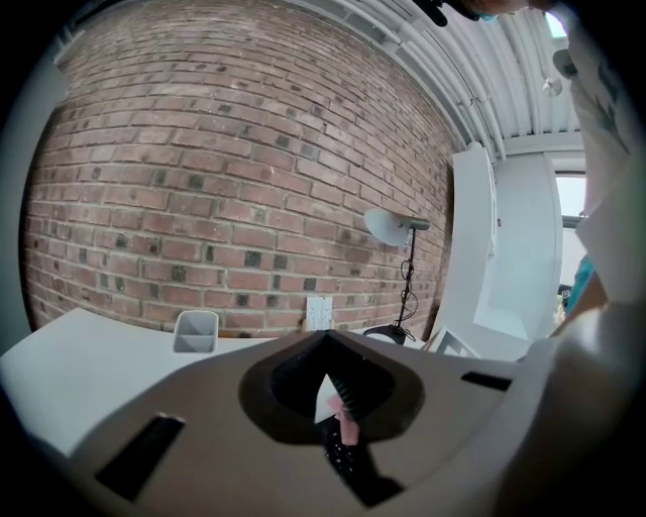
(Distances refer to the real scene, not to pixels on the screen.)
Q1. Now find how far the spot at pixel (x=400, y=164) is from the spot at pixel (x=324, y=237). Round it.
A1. The distance is about 56 centimeters.

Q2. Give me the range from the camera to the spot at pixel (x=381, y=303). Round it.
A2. Maybe 66 centimeters.

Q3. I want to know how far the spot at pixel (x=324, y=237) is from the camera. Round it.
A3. Maybe 49 centimeters.

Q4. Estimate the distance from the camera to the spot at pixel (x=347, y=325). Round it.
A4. I'd estimate 58 centimeters.

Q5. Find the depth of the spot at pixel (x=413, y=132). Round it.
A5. The spot at pixel (x=413, y=132) sits about 68 centimeters away.

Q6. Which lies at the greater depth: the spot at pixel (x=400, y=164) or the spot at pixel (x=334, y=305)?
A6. Probably the spot at pixel (x=400, y=164).

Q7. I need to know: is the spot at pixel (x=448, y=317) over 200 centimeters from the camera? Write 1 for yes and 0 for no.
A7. 0

